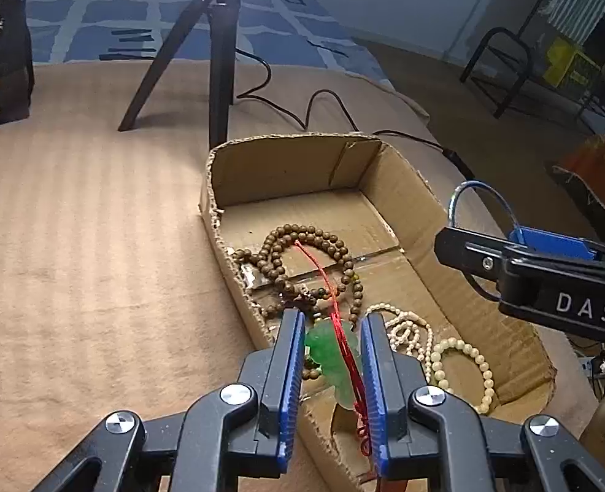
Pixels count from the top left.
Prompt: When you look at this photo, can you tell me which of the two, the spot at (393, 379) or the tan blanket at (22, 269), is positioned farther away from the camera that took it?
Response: the tan blanket at (22, 269)

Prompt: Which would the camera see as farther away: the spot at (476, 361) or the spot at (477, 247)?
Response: the spot at (476, 361)

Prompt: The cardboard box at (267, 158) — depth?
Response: about 285 mm

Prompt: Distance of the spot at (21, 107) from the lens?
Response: about 285 mm

